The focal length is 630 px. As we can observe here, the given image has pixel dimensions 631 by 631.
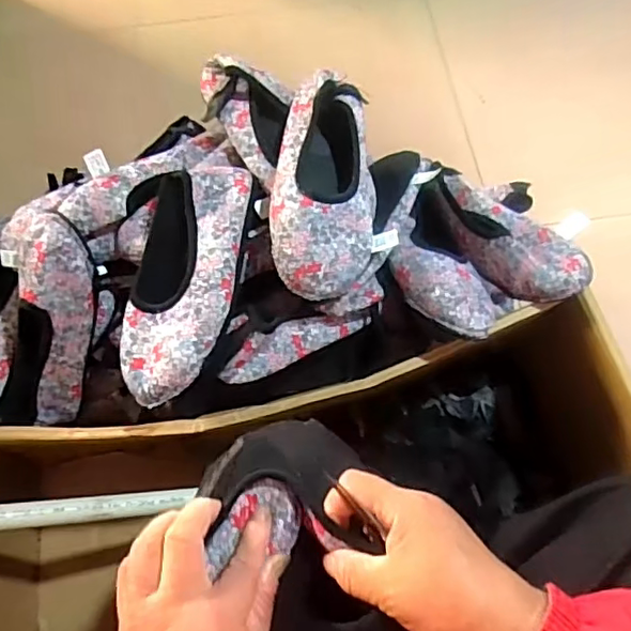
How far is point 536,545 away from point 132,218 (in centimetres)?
50.3

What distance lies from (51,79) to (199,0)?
14.60 inches

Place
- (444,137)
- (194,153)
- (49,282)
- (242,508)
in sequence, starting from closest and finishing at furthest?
(242,508) → (49,282) → (194,153) → (444,137)

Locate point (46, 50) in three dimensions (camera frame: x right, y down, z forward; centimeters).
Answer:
(-55.0, -54.2, 128.1)

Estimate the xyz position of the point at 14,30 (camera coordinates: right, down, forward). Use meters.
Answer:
(-0.614, -0.581, 1.276)

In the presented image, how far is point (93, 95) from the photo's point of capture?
1273 mm

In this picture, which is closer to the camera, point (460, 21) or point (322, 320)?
point (322, 320)

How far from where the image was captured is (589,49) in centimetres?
145.8

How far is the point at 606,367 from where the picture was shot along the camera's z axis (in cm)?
63.9

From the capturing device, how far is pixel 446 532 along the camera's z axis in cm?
34.5

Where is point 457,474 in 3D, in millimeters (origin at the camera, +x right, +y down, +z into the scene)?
(177, 198, 782)

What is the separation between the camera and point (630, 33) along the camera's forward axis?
1.42 m

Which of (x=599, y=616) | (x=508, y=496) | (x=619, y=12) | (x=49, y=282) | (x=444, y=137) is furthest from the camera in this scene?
(x=619, y=12)

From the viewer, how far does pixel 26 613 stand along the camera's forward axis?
30.83 inches

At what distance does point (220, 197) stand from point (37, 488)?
491 mm

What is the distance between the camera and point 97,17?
4.349ft

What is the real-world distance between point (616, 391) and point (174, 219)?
1.572 ft

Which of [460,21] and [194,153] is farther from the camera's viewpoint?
[460,21]

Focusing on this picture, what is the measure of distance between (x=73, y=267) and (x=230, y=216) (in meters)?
0.17

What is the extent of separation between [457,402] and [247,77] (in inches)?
18.55

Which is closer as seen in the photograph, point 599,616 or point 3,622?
point 599,616

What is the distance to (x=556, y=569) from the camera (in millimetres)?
476

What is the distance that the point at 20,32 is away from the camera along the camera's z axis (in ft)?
4.20
